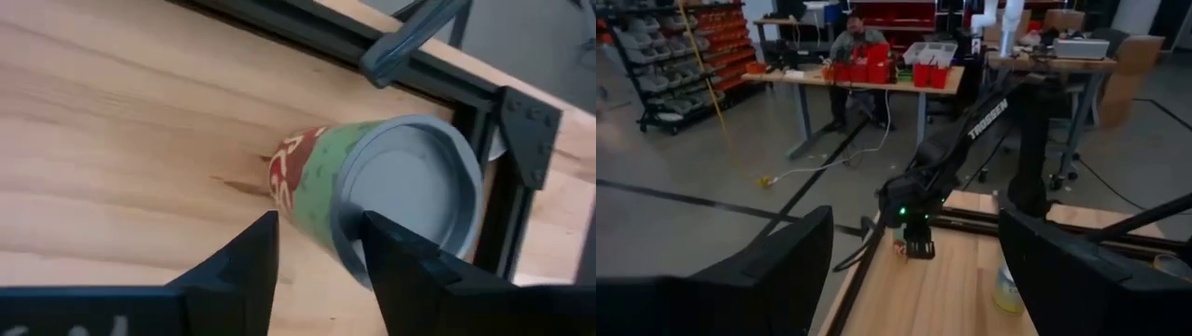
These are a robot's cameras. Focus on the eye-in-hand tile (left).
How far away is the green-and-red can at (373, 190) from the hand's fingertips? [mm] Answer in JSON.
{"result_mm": 21}
